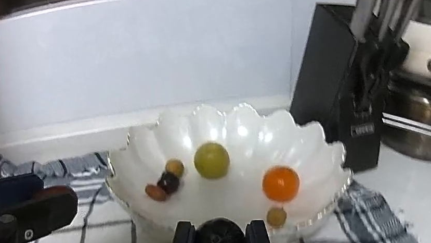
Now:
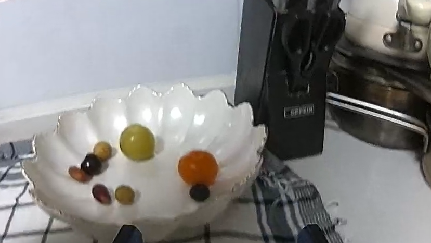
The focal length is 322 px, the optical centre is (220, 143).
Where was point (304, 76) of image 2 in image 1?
[369, 98]
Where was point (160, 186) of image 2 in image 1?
[243, 202]
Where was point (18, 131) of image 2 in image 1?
[67, 148]
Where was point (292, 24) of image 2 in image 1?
[372, 53]
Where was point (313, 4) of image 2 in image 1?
[384, 35]
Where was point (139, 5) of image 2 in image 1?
[202, 25]
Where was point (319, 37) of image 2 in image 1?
[388, 64]
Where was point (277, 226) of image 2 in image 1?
[360, 232]
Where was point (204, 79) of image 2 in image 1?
[264, 98]
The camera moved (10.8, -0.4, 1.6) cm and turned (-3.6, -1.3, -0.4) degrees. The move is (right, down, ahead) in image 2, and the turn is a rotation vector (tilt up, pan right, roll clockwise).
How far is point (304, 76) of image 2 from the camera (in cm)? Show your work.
Match in image 1: (369, 98)
Lens distortion: too large to triangulate
Depth: about 37.0 cm
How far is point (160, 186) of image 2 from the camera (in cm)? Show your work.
Match in image 1: (243, 202)
Lens distortion: small
Corrected for the turn = (243, 202) rotated by (3.6, 1.3, 0.4) degrees = (250, 182)
Disparity in x = 250 - 160 = 90 px
Pixels from centre = 250 - 220 = 30 px
Depth = (focal length * move right - pixels from centre * move ahead) / disparity = (322 * 10.8 - 30 * 1.6) / 90 = (3477.6 - 48) / 90 = 3429.6 / 90 = 38.1 cm
